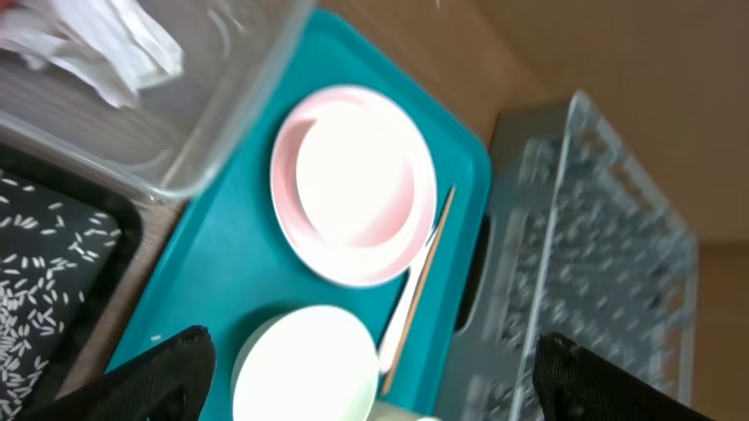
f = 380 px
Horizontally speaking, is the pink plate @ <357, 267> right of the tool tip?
No.
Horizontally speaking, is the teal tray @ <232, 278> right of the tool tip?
No.
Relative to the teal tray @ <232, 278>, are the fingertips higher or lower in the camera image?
The fingertips are lower in the camera image.
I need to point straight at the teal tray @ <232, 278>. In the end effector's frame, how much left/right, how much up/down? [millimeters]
To line the gripper up with the teal tray @ <232, 278> in its own frame, it should move 112 millimeters to the left and 106 millimeters down.
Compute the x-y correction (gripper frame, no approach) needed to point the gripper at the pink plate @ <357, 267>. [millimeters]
The gripper should go 17 millimeters to the left and 133 millimeters down.
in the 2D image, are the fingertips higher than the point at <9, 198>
No.
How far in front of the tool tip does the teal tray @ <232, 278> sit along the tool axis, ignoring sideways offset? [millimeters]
Something like 173 millimeters.
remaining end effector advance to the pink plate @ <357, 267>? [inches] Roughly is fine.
9 inches in the pointing direction.
